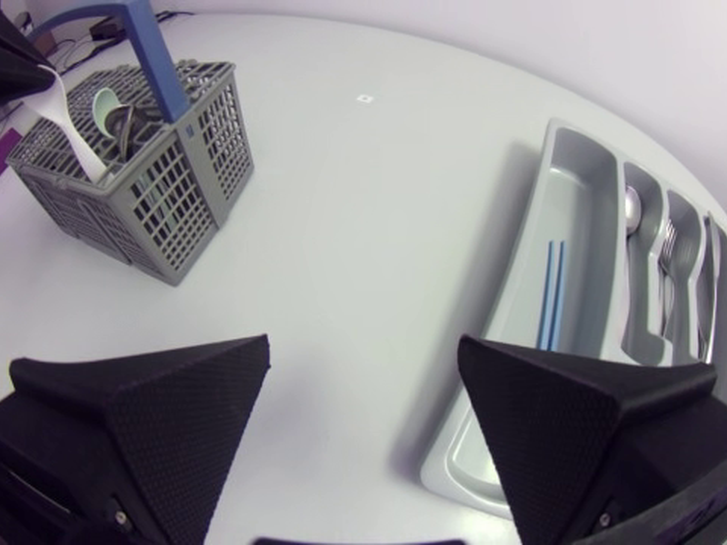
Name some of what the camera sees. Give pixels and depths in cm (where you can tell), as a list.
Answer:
- utensil [64, 129]
- organizer [517, 320]: 24.3 cm
- basket [146, 197]: 18.3 cm
- spoon [630, 212]: 28.2 cm

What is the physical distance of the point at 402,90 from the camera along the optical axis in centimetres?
40.5

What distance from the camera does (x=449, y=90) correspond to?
0.413m

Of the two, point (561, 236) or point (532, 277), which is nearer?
point (532, 277)

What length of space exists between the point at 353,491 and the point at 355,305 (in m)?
0.132

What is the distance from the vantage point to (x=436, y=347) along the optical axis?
23.6 centimetres

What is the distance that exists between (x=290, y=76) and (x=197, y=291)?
33.9cm

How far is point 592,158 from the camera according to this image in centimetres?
29.6

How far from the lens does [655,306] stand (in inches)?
8.82

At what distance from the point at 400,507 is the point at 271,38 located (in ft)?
2.262

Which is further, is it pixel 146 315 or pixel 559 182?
pixel 559 182

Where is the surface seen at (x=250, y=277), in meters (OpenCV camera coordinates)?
(-0.088, 0.005, 0.260)

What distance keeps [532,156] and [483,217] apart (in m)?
0.129

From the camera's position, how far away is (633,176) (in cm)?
27.8

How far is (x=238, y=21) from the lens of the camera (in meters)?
0.577

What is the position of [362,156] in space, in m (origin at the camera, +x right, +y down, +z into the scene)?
(-0.001, -0.117, 0.334)

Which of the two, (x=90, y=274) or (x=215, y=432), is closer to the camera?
(x=215, y=432)

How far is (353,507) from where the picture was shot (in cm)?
17.9
